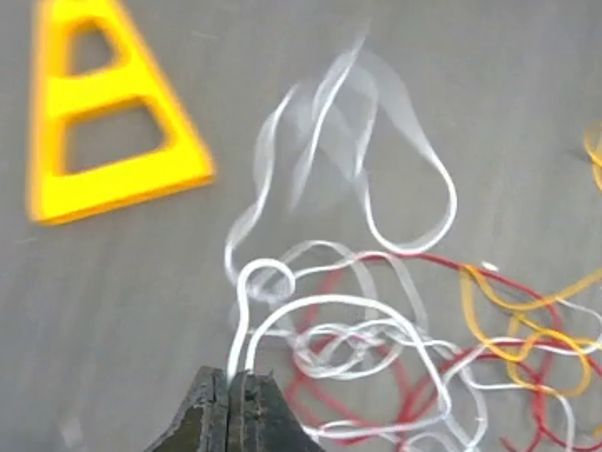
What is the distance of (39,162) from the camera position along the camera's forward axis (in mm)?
389

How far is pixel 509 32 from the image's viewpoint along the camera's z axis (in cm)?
42.2

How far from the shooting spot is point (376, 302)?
38.9cm

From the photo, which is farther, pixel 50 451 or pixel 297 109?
pixel 297 109

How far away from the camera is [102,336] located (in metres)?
0.384

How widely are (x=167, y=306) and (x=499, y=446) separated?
0.191 meters

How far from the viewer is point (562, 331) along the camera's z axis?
38.6cm

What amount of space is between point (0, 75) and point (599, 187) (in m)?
0.342

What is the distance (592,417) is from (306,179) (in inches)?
7.75

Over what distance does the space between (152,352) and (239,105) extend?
14.6cm

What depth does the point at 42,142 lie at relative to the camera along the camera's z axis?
391 millimetres

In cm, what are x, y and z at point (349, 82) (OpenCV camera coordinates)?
(2.6, -7.9, 41.5)

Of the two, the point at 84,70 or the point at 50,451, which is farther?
the point at 84,70

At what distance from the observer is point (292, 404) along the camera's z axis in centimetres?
37.7

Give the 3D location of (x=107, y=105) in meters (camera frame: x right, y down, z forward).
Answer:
(-0.108, -0.066, 0.401)

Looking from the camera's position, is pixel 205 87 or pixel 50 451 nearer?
pixel 50 451

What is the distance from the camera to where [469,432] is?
375 mm

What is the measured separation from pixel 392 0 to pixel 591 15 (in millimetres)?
110

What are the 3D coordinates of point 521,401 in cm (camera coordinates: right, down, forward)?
(11.5, 9.2, 37.8)

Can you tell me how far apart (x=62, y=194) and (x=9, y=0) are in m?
0.130

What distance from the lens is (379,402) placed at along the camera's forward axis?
1.239ft
